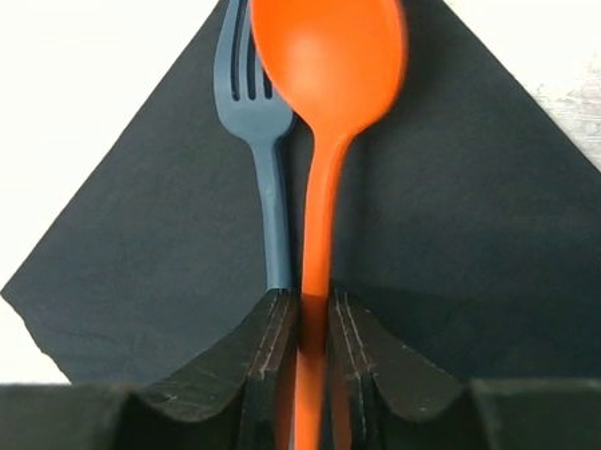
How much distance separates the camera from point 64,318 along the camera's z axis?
0.708ft

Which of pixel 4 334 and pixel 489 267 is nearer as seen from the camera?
pixel 489 267

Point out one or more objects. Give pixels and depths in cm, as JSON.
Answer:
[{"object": "paper napkin", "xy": [496, 223], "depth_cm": 13.3}, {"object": "orange spoon", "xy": [329, 30], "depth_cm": 11.8}, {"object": "teal fork", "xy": [251, 83], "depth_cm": 14.1}]

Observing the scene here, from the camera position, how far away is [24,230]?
21.8cm

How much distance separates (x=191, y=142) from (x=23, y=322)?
0.125 meters

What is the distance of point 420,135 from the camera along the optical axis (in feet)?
0.450

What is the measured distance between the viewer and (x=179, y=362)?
190 mm

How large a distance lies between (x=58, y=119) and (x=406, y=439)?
0.192 m

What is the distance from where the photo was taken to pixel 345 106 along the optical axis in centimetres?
12.1

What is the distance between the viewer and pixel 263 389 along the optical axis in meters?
0.077

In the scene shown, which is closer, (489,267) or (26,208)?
(489,267)

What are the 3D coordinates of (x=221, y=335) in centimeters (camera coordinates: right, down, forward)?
(-2.7, 3.8, 17.9)

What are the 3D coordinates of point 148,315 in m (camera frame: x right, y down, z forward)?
(-0.055, 0.033, 0.193)

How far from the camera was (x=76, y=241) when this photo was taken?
0.203 m

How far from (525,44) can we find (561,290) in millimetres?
61

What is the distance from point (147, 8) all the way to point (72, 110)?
50mm

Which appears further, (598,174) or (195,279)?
(195,279)

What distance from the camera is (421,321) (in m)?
0.147
